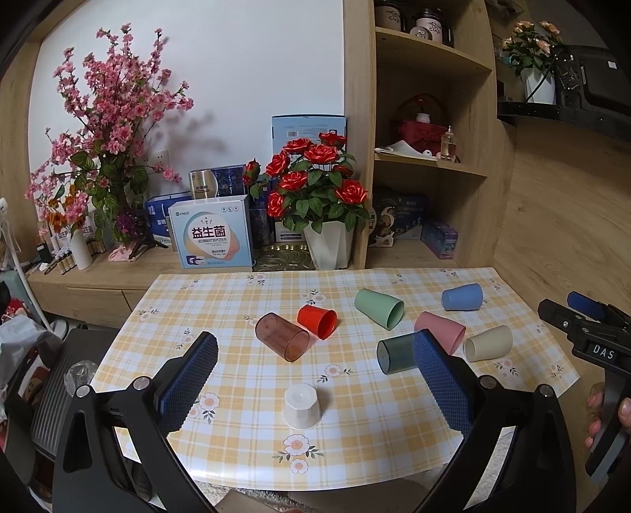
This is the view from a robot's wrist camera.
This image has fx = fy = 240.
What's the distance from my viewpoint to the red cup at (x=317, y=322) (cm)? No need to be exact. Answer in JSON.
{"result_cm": 48}
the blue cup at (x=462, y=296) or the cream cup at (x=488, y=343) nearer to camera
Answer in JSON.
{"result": "cream cup"}
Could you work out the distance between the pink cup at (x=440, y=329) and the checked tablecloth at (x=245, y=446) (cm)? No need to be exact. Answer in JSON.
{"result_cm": 43}
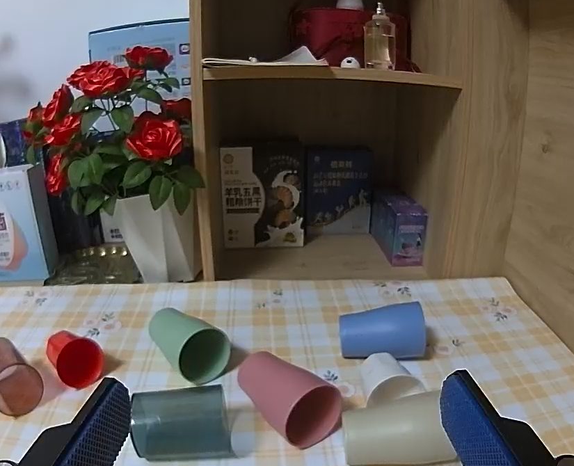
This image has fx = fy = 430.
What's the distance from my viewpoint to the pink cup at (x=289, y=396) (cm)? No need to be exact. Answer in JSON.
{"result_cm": 38}
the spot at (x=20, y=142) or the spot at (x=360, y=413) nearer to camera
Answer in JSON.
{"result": "spot at (x=360, y=413)"}
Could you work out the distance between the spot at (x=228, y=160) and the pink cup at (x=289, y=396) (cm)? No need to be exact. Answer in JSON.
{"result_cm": 59}
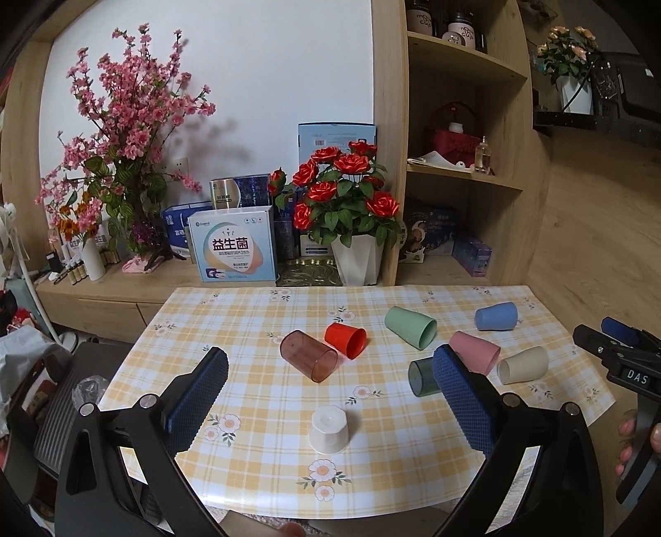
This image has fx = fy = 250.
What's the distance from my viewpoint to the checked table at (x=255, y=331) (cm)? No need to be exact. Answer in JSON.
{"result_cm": 57}
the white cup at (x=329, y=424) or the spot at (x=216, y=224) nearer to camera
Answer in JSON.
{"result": "white cup at (x=329, y=424)"}
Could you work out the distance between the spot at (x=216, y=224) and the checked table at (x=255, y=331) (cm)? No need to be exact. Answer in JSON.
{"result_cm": 37}
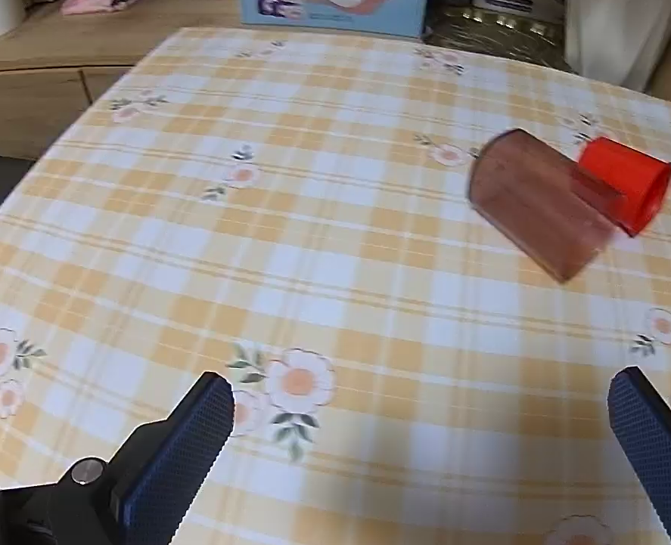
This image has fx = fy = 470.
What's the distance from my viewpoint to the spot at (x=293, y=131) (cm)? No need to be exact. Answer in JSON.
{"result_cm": 39}
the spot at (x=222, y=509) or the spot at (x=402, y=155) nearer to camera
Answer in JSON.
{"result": "spot at (x=222, y=509)"}
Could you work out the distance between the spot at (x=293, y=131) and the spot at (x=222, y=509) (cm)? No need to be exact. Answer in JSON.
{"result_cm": 31}
